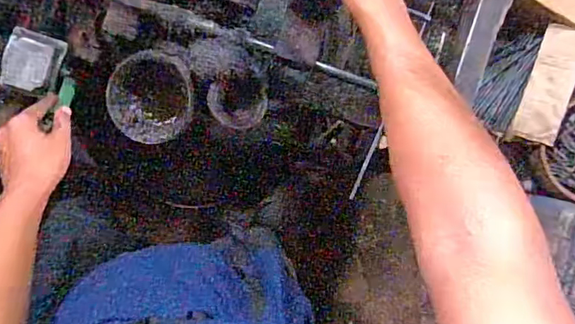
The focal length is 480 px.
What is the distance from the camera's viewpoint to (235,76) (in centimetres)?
68.0

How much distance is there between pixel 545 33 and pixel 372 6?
111.6cm

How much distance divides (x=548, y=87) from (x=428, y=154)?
1168 millimetres

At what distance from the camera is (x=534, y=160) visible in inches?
52.87

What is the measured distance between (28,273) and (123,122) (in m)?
0.268

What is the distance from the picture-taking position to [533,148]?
133.9 centimetres

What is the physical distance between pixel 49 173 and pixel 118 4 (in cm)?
24.1

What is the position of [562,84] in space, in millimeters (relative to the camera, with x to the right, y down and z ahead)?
(757, -216, 1277)

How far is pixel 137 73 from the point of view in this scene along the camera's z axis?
26.29 inches

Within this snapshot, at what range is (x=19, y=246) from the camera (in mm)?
476

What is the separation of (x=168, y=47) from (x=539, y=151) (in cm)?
111.4

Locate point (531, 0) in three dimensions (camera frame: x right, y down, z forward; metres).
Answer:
(0.684, -0.452, 1.293)

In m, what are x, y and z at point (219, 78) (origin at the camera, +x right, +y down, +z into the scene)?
(-0.095, -0.119, 0.676)

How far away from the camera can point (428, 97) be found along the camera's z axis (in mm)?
360

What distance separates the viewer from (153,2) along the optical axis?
24.88 inches

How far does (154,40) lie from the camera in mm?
654

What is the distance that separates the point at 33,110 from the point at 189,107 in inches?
7.57

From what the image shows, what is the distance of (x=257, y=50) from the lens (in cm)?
66.1
